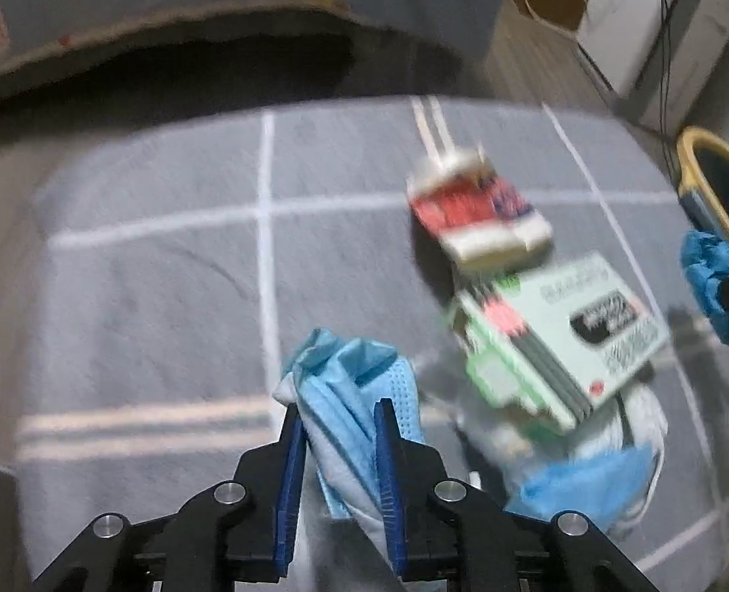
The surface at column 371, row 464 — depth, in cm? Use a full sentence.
In camera coordinates, the surface at column 371, row 464 has a depth of 10.5 cm.
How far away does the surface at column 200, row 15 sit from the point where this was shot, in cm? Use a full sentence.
The z-distance from the camera to the surface at column 200, row 15 is 48.4 cm.
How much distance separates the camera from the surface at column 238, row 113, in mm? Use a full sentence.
In camera coordinates, the surface at column 238, row 113 has a depth of 636 mm.
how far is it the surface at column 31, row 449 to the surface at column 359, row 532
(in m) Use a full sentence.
Going straight from the surface at column 31, row 449 to the surface at column 359, row 532 covers 0.172 m.
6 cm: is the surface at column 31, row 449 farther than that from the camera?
yes
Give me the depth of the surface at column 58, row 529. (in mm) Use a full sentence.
The surface at column 58, row 529 sits 127 mm from the camera.
